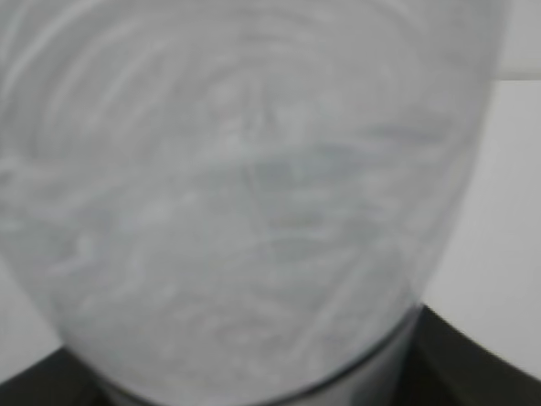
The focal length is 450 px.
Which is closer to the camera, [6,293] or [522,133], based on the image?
[6,293]

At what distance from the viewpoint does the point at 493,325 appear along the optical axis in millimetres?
240

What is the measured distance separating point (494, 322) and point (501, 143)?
16.5 centimetres

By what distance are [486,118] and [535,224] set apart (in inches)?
4.73

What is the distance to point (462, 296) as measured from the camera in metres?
0.25

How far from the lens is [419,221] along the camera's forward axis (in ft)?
0.96

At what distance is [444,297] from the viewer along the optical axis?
0.830 ft

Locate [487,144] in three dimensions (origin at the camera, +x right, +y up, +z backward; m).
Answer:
(0.168, 0.046, -0.348)

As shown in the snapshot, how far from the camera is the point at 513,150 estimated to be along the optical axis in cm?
34.2

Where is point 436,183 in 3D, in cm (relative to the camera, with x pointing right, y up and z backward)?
(11.5, 1.4, -31.3)

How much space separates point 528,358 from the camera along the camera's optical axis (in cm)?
22.5

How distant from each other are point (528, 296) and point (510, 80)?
244mm

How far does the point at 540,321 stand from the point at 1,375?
28.0 cm

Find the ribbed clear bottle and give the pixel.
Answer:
(240, 186)

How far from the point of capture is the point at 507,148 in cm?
34.4

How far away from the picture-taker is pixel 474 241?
11.03 inches
